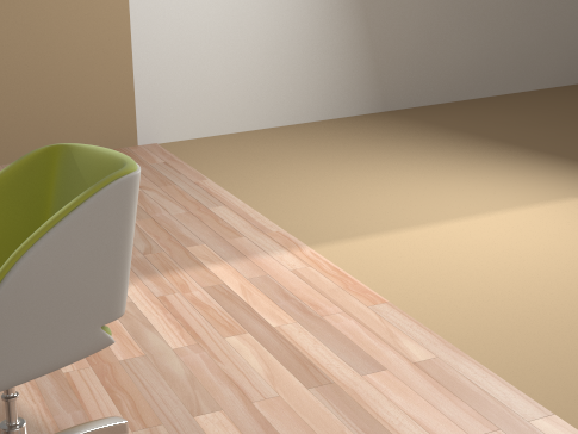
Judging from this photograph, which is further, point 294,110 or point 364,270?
point 294,110

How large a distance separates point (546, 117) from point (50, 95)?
2780 millimetres

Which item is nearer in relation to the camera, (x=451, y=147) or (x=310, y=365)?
(x=310, y=365)

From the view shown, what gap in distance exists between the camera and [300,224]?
439 centimetres

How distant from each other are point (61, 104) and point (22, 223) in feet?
10.1

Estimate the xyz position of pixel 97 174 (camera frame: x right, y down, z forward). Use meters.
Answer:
(-0.44, -0.10, 2.40)

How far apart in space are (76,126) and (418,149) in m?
1.80

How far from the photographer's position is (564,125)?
584 centimetres

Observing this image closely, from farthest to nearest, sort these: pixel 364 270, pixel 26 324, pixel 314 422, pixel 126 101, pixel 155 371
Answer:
1. pixel 126 101
2. pixel 364 270
3. pixel 155 371
4. pixel 314 422
5. pixel 26 324

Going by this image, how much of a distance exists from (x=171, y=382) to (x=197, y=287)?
70 cm

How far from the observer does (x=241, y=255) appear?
4.06m

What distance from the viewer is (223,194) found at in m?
4.80

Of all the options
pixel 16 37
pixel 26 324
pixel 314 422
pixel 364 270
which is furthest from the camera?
pixel 16 37

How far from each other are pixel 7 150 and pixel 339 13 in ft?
6.68

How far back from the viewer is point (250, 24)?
19.0 feet

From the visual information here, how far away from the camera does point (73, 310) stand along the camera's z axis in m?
2.24

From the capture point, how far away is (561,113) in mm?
6111

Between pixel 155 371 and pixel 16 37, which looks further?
pixel 16 37

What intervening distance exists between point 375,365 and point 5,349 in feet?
4.38

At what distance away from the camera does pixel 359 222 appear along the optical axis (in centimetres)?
440

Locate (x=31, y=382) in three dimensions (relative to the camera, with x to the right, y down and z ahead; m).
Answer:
(-0.75, 0.48, 3.12)

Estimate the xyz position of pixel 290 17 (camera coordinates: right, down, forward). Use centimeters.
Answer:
(1, -113, 587)

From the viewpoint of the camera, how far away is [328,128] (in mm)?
5963
